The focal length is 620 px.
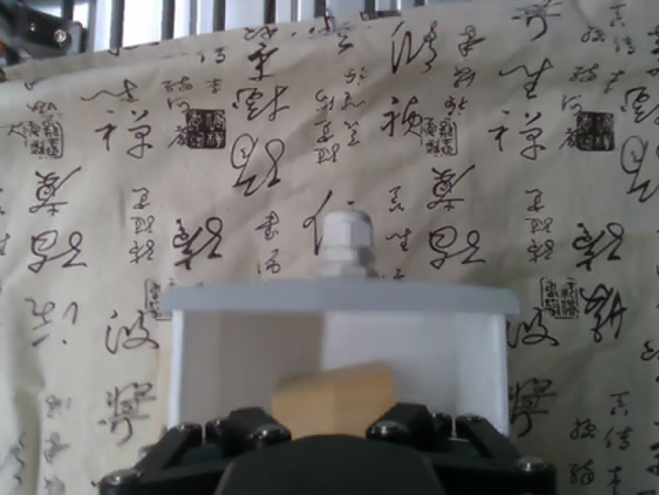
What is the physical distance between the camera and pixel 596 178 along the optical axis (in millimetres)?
473

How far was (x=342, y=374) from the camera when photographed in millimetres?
339

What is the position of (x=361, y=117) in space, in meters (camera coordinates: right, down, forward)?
(0.025, -0.100, 0.475)

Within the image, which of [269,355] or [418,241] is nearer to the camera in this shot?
[269,355]

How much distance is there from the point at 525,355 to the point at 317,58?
0.866ft

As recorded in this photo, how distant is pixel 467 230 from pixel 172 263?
0.222m

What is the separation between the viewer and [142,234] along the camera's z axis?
464mm

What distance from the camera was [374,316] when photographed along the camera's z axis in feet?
1.164

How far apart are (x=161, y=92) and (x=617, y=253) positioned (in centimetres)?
35.8

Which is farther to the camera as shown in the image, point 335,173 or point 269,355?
point 335,173

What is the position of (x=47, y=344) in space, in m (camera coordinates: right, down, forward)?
(-0.206, 0.071, 0.459)

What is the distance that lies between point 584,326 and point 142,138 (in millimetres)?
362

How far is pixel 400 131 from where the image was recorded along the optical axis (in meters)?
0.476

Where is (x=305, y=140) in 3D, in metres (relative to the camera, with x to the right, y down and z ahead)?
(-0.018, -0.081, 0.472)

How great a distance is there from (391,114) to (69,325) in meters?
0.287

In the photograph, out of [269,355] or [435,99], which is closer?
[269,355]

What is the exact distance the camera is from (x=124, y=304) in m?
0.461

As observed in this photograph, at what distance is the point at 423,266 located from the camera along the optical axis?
46.6 cm

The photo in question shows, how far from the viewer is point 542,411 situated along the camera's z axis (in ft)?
1.505

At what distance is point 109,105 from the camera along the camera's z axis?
0.451 metres

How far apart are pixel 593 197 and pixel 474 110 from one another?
4.42 inches
